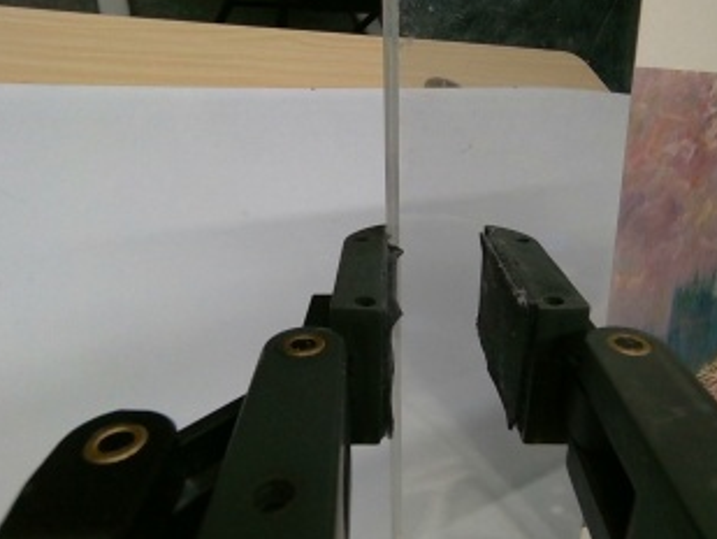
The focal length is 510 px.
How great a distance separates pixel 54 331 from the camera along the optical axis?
0.780 feet

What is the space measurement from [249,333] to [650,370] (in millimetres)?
221

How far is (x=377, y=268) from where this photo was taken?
94 millimetres

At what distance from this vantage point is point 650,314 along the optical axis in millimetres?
160

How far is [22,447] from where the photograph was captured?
210mm

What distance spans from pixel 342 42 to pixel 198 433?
17.78 inches

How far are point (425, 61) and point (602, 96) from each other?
2.26 inches

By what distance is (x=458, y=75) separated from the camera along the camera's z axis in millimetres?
103

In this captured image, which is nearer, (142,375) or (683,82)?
(683,82)

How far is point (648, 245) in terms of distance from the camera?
153 mm

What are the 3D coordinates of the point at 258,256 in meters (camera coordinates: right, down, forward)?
(-0.055, -0.007, 0.289)

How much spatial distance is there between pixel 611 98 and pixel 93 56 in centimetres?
35.2

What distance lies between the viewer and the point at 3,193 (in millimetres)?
266

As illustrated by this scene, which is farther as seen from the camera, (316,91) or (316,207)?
(316,91)

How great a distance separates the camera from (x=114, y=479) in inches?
2.17

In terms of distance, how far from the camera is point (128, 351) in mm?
241

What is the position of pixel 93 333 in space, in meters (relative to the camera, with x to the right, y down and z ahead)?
(-0.120, 0.029, 0.242)

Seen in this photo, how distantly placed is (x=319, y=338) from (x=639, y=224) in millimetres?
121

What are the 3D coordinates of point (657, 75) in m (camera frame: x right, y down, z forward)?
(0.085, -0.055, 0.135)

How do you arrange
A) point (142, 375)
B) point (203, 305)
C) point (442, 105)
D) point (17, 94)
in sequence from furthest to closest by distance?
1. point (17, 94)
2. point (203, 305)
3. point (142, 375)
4. point (442, 105)

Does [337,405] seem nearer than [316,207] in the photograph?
Yes

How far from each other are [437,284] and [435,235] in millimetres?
12

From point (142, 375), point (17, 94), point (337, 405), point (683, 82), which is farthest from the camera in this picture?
point (17, 94)
